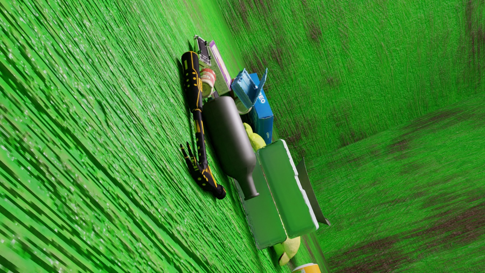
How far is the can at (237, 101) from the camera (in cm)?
121.8
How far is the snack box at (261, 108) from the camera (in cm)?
131.6
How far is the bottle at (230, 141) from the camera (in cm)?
69.3
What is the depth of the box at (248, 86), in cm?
111.0
